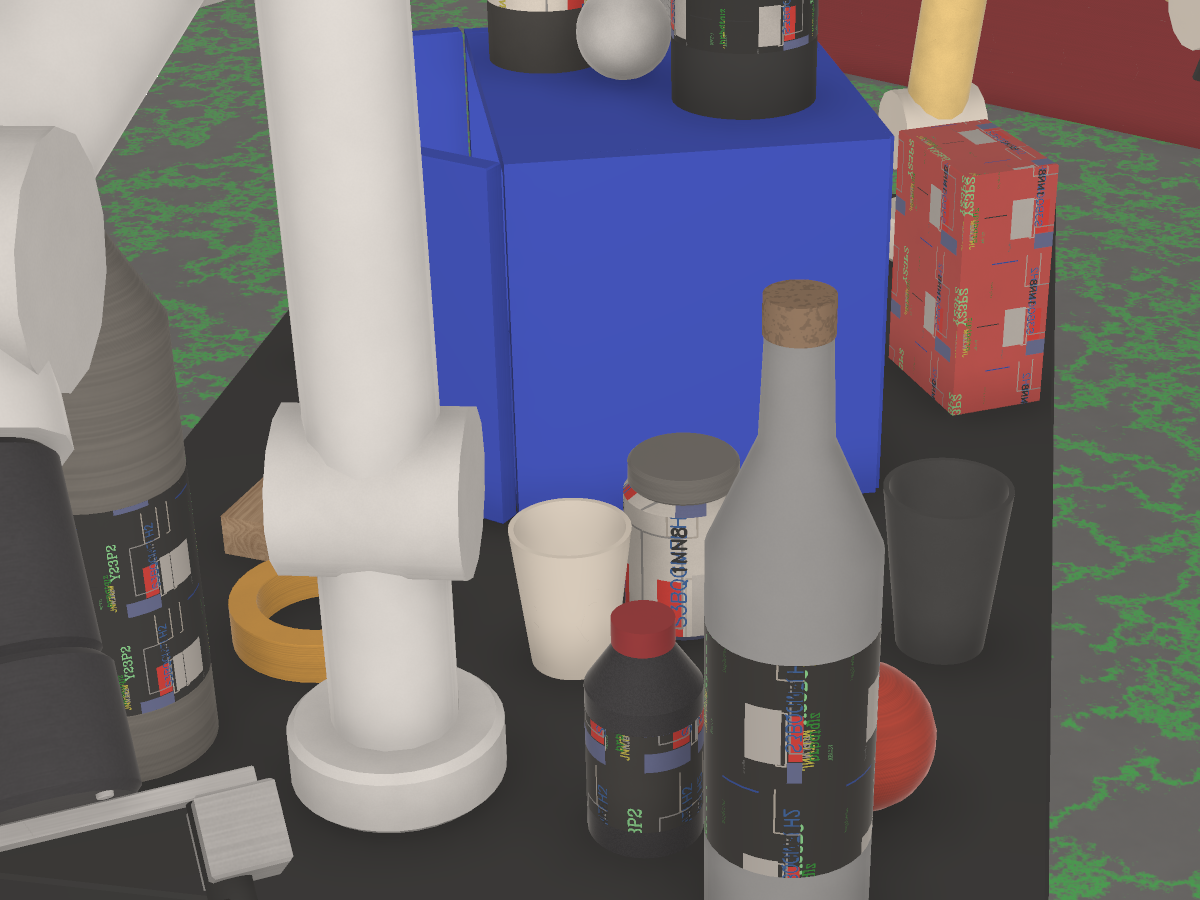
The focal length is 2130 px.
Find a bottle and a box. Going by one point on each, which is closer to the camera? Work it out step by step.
Bottle: pixel (792, 635), depth ≈ 87.4 cm
Box: pixel (971, 264), depth ≈ 137.0 cm
Compare the depths: 87.4 < 137.0
Answer: bottle
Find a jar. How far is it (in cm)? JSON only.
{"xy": [674, 520], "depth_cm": 113.7}
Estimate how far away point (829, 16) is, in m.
4.55
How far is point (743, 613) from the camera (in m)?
0.88
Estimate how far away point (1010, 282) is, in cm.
138.5
